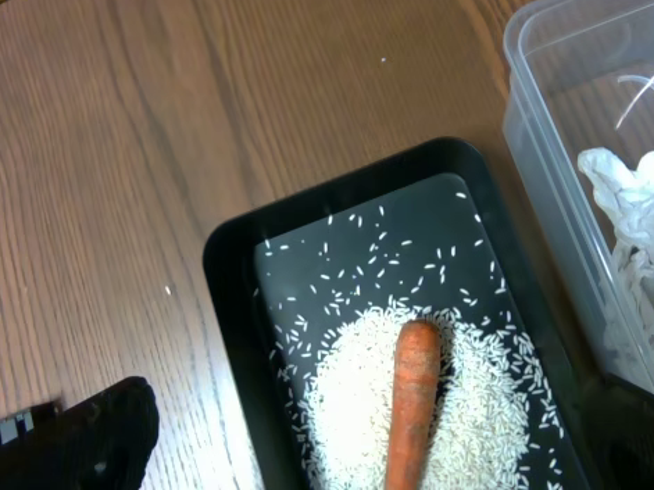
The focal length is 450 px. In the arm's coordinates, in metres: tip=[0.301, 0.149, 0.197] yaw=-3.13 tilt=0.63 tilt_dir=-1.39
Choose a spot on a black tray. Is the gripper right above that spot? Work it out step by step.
Black tray: pixel (411, 183)
Where the gripper would land: (399, 346)
Error right in the picture ~ 0.008 m
Error up in the picture ~ 0.108 m
Picture right, in the arm's axes = (cos(yaw), sin(yaw)) = (cos(-3.13), sin(-3.13)) = (-1.000, -0.012)
Picture up, in the arm's axes = (-sin(yaw), cos(yaw)) = (0.012, -1.000)
Move = error right * picture right + error up * picture up = 0.008 * (-1.000, -0.012) + 0.108 * (0.012, -1.000) = (-0.007, -0.108) m
Goal = tip + move = (0.301, 0.149) + (-0.007, -0.108) = (0.294, 0.041) m
Distance to move = sqrt((-0.007)**2 + (-0.108)**2) = 0.108 m
Lined up (within 0.02 m)? 0.108 >= 0.02, so no
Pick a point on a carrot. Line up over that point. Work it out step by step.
Carrot: pixel (418, 351)
Where the gripper would land: (399, 346)
Error right in the picture ~ 0.012 m
Error up in the picture ~ -0.002 m
Picture right, in the arm's axes = (cos(yaw), sin(yaw)) = (cos(-3.13), sin(-3.13)) = (-1.000, -0.012)
Picture up, in the arm's axes = (-sin(yaw), cos(yaw)) = (0.012, -1.000)
Move = error right * picture right + error up * picture up = 0.012 * (-1.000, -0.012) + (-0.002) * (0.012, -1.000) = (-0.012, 0.002) m
Goal = tip + move = (0.301, 0.149) + (-0.012, 0.002) = (0.289, 0.151) m
Distance to move = sqrt((-0.012)**2 + 0.002**2) = 0.012 m
Lined up before moving (within 0.02 m)? 0.012 < 0.02, so yes
